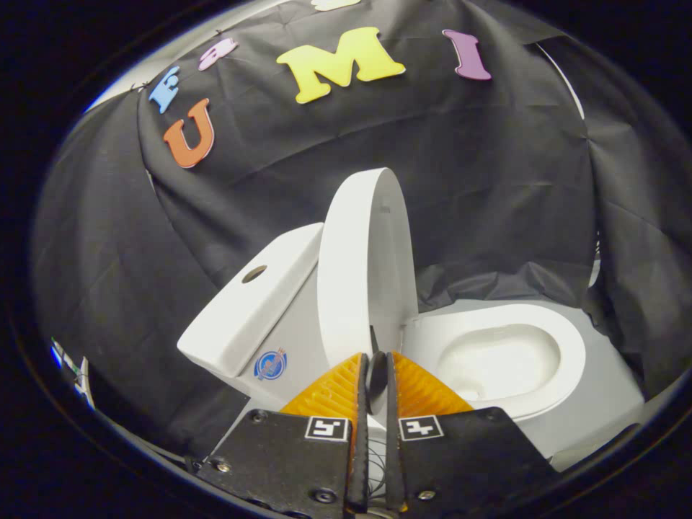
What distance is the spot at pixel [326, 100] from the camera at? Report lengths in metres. 0.390 m
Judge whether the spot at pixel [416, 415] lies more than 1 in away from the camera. yep
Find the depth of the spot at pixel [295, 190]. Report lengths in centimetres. 52.4 cm
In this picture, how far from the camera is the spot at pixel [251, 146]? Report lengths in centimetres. 46.9 cm
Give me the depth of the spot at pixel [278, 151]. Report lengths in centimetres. 47.3 cm
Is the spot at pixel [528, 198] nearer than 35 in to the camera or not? yep
